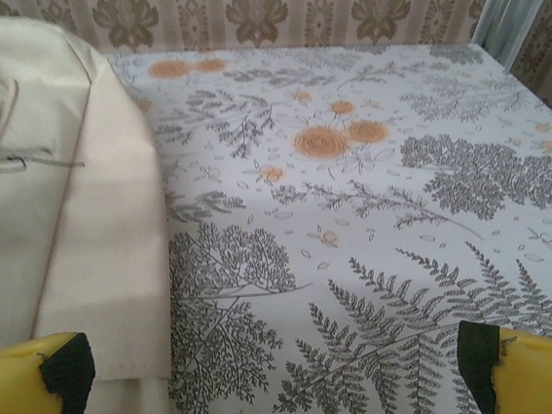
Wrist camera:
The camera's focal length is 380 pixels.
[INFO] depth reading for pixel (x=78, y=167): 205 mm.
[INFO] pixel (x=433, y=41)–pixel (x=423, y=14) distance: 39 mm.
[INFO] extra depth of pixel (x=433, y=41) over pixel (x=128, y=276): 289 mm.
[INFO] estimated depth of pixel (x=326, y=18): 427 mm.
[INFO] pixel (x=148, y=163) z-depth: 200 mm.
